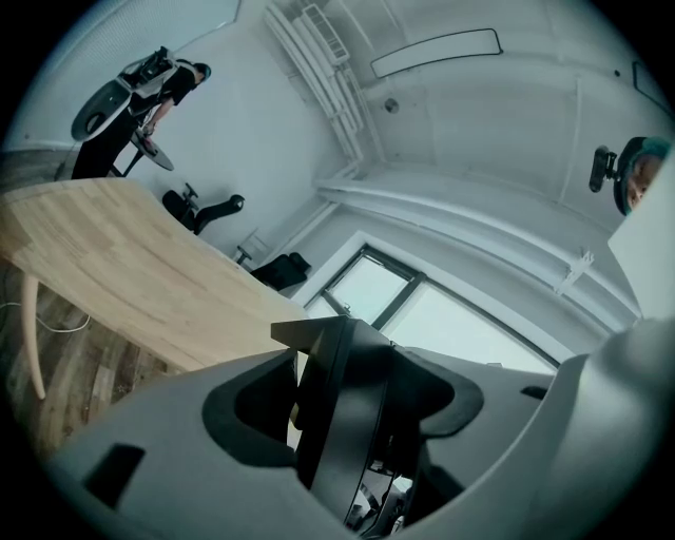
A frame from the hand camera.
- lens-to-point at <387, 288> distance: 1.73 metres
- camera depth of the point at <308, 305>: 2.06 metres
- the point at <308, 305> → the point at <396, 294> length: 1.12 metres
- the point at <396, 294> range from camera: 1.64 metres
